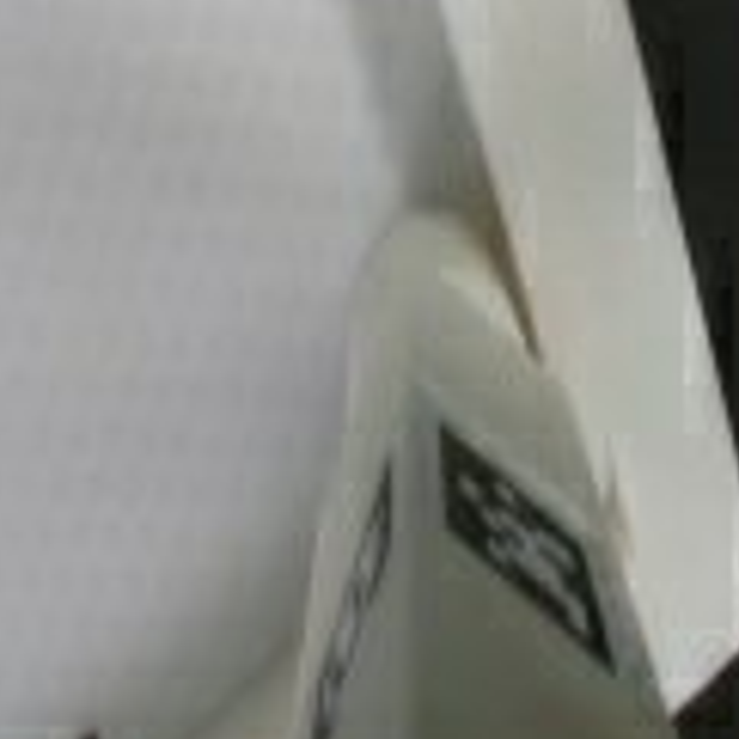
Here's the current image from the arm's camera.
Query: Which object has the greater depth, the point at <485, 290> or the point at <491, 687>?
Result: the point at <485, 290>
Query: how about the point at <265, 192>, is it farther than 10 inches from the camera
Result: no
Query: How far is the point at <381, 125> from me, looking through this camera? Round it. Write numbers in words.
Result: seven inches
Query: From this vantage point, how far off is the point at <271, 308>? Round it. Write numbers in words.
Result: seven inches
